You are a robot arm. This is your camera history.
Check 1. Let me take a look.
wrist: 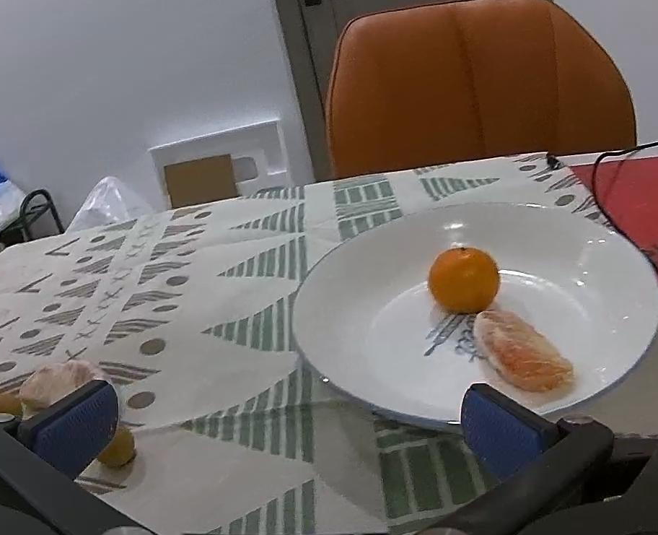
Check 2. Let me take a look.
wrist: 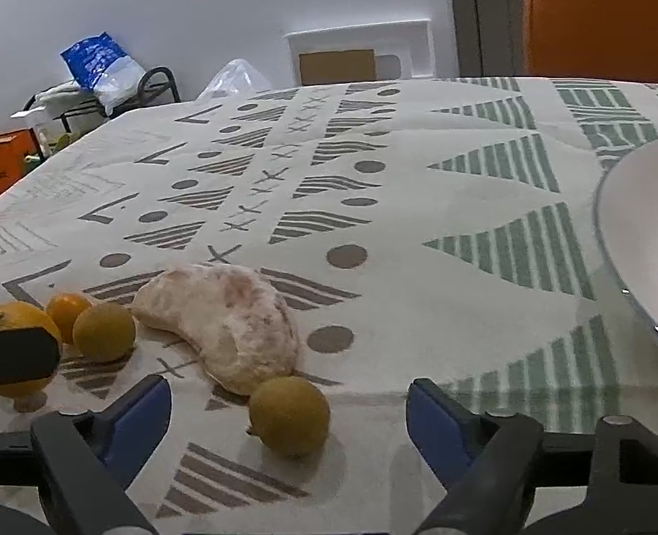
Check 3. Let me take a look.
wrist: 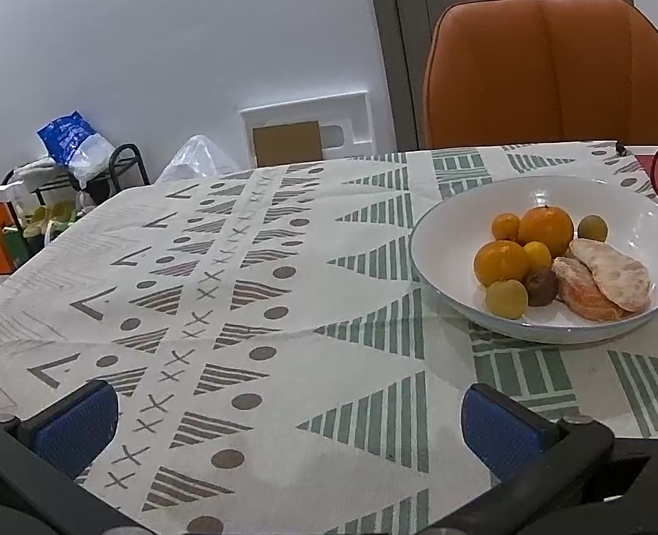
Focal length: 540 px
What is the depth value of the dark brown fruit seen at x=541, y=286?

0.33m

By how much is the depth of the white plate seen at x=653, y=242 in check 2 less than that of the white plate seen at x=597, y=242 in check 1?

0.11m

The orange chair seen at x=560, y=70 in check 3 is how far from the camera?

0.80m

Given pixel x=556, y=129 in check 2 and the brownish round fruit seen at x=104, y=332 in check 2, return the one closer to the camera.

the brownish round fruit seen at x=104, y=332 in check 2

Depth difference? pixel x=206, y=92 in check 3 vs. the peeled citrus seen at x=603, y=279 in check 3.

1.57m

